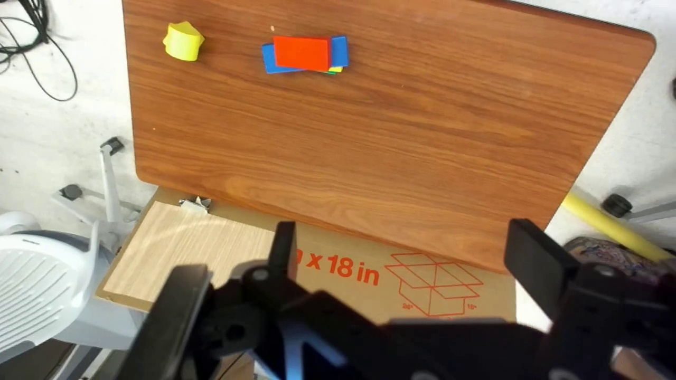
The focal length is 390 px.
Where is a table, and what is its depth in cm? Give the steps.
Pixel: (396, 142)
Edges: (127, 52), (590, 156)
Size in pixels = √((590 - 127)² + (156 - 52)²) = 475 px
True size ≈ 59.7 cm
Distance from the camera = focal length · true size / size in pixels = 390 · 59.7 / 475 = 49.0 cm
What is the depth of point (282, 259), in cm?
12.6
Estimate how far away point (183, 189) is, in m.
0.602
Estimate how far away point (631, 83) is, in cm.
42.0
